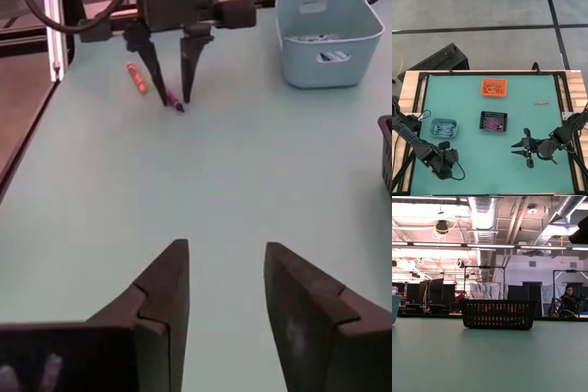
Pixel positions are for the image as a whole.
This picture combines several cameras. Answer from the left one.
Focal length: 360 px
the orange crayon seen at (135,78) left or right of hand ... left
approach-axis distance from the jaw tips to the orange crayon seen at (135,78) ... 39.5 centimetres
